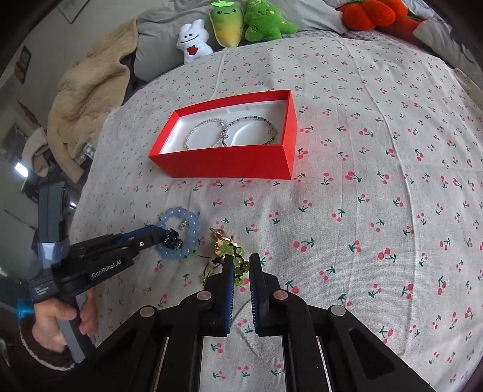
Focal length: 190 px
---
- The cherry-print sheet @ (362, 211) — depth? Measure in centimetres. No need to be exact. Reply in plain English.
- The z-distance from the camera to the cherry-print sheet @ (362, 211) is 15 centimeters.
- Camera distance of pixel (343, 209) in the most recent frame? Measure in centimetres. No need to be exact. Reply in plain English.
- In camera coordinates, pixel (343, 209) in the most recent frame has a depth of 16 centimeters.
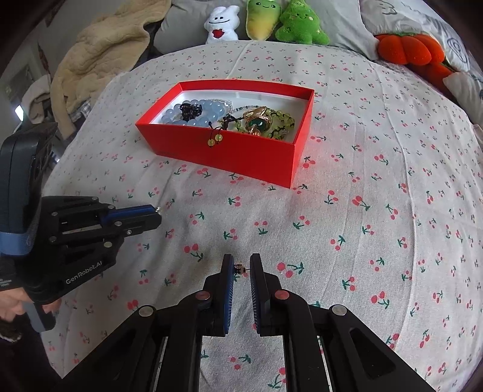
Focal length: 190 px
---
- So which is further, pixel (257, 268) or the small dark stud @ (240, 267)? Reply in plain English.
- Of pixel (257, 268) and the small dark stud @ (240, 267), the more remote from the camera is the small dark stud @ (240, 267).
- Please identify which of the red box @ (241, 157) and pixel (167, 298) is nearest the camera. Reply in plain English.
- Between the red box @ (241, 157) and pixel (167, 298), the one more in the foreground is pixel (167, 298).
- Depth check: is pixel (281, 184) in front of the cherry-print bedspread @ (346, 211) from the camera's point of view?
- No
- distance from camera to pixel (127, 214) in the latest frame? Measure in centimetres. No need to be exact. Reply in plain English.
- Relative to the camera, pixel (127, 214) in the latest frame sits at a depth of 14 centimeters.
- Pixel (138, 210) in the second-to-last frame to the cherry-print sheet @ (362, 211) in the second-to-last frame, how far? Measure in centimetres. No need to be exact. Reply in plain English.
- Between pixel (138, 210) in the second-to-last frame and the cherry-print sheet @ (362, 211) in the second-to-last frame, the distance is 29 centimeters.
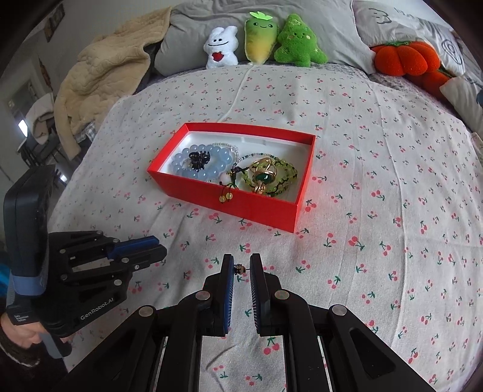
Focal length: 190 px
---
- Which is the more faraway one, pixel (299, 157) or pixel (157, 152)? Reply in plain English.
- Of pixel (299, 157) and pixel (157, 152), the more remote from the camera is pixel (157, 152).
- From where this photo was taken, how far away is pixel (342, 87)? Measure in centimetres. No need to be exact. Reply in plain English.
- From the lens, pixel (342, 87) is about 28 centimeters away.
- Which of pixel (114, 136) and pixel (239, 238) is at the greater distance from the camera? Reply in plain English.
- For pixel (114, 136) versus pixel (239, 238), the deeper object is pixel (114, 136).
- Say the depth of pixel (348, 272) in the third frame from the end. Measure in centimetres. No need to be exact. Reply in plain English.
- Seen from the camera, pixel (348, 272) in the third frame from the end lies at a depth of 13 centimeters.
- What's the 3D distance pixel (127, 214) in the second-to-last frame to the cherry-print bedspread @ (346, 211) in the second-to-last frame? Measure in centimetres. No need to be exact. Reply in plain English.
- The straight-line distance between pixel (127, 214) in the second-to-last frame and the cherry-print bedspread @ (346, 211) in the second-to-last frame is 19 centimeters.
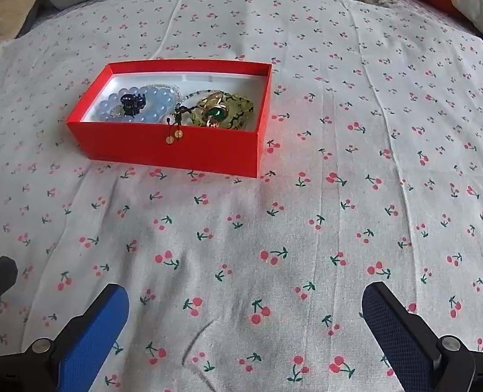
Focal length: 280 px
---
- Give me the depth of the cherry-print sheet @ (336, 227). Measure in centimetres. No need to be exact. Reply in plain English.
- Measured from the camera, the cherry-print sheet @ (336, 227) is 20 centimeters away.
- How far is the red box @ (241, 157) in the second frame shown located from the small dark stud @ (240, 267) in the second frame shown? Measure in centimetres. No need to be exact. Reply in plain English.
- In the real scene, the red box @ (241, 157) in the second frame shown and the small dark stud @ (240, 267) in the second frame shown are separated by 9 centimeters, point to point.
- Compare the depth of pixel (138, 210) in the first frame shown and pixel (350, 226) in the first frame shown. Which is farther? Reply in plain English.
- Depth comparison of pixel (138, 210) in the first frame shown and pixel (350, 226) in the first frame shown: the farther is pixel (138, 210) in the first frame shown.
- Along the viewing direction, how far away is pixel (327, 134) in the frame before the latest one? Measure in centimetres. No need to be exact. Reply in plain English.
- Pixel (327, 134) in the frame before the latest one is at a depth of 25 centimeters.
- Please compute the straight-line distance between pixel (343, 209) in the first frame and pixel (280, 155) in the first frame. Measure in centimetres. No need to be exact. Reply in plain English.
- From pixel (343, 209) in the first frame to pixel (280, 155) in the first frame it is 8 centimeters.
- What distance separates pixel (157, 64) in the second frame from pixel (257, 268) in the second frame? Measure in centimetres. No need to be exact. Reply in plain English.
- Taking depth into account, pixel (157, 64) in the second frame and pixel (257, 268) in the second frame are 58 centimeters apart.
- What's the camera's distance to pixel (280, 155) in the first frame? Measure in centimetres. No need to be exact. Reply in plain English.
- The camera sees pixel (280, 155) in the first frame at a depth of 16 centimeters.
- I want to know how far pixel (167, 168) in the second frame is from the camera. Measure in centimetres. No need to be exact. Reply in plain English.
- The distance from the camera to pixel (167, 168) in the second frame is 20 centimeters.
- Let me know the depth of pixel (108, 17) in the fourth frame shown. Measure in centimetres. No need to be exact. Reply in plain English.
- The camera sees pixel (108, 17) in the fourth frame shown at a depth of 40 centimeters.
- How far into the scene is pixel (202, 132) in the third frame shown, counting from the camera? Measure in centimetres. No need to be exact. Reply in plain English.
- The camera depth at pixel (202, 132) in the third frame shown is 24 centimeters.
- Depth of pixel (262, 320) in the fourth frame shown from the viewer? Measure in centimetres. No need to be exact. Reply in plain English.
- The range from the camera to pixel (262, 320) in the fourth frame shown is 17 centimeters.
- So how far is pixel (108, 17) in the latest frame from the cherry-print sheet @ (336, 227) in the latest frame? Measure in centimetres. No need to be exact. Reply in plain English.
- Going straight from pixel (108, 17) in the latest frame to the cherry-print sheet @ (336, 227) in the latest frame covers 51 centimeters.
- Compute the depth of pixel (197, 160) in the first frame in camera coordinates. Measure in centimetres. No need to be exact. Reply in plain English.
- Pixel (197, 160) in the first frame appears at a camera distance of 20 centimeters.
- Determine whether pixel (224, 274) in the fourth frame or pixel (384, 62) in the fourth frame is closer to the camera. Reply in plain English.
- Between pixel (224, 274) in the fourth frame and pixel (384, 62) in the fourth frame, the one closer to the camera is pixel (224, 274) in the fourth frame.
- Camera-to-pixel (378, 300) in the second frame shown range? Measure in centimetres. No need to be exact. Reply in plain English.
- The distance between the lens and pixel (378, 300) in the second frame shown is 10 centimeters.
